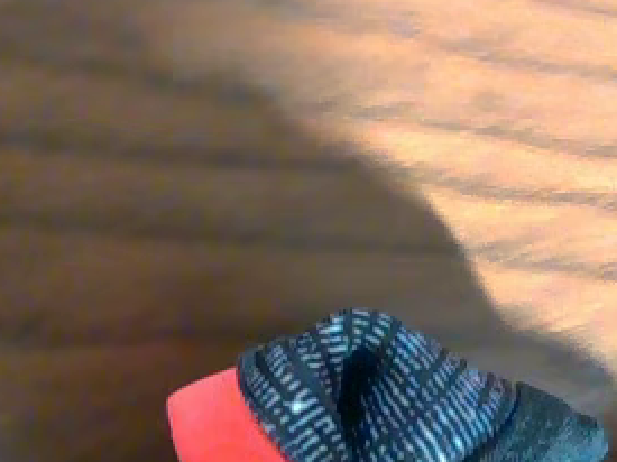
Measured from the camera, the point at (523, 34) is 13.0 cm away.
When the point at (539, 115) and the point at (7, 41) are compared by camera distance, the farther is the point at (539, 115).
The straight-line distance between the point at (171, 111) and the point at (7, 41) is 2.2 cm.
